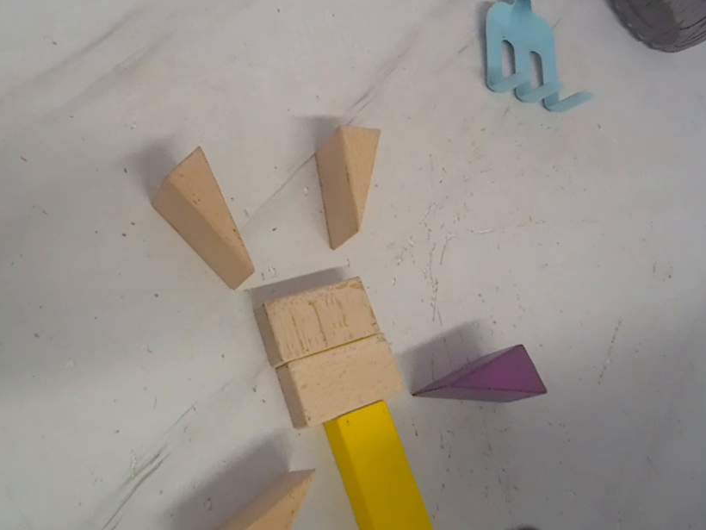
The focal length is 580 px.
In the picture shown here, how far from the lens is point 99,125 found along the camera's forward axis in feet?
0.914

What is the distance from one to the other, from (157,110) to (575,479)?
30.2 centimetres

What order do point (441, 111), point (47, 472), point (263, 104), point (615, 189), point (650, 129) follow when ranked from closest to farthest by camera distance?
1. point (47, 472)
2. point (263, 104)
3. point (441, 111)
4. point (615, 189)
5. point (650, 129)

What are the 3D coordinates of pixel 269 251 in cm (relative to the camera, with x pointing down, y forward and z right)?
(-0.7, 31.0, -4.7)

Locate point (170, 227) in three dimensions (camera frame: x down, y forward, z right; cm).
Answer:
(-1.8, 28.3, -9.4)

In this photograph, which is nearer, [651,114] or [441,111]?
[441,111]

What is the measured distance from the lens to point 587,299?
425mm

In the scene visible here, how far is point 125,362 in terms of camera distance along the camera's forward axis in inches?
9.85

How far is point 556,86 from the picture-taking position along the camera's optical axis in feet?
1.500

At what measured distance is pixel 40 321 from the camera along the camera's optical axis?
0.235 meters

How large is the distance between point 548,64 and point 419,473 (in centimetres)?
31.6

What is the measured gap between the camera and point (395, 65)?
409 mm

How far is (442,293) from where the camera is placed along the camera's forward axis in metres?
0.362

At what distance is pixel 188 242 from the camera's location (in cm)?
28.4

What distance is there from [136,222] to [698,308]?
40.5cm

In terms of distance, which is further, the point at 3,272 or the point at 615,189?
the point at 615,189

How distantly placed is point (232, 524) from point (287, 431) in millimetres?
50

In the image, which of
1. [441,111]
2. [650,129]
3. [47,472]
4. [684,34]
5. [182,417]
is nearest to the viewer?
[47,472]

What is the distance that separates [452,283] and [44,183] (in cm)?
23.8

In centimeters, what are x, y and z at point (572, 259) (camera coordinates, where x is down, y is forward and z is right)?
(-0.5, 43.0, 13.7)

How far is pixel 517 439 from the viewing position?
0.355m

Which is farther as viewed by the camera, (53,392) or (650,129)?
(650,129)

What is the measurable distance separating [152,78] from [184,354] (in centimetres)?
14.6
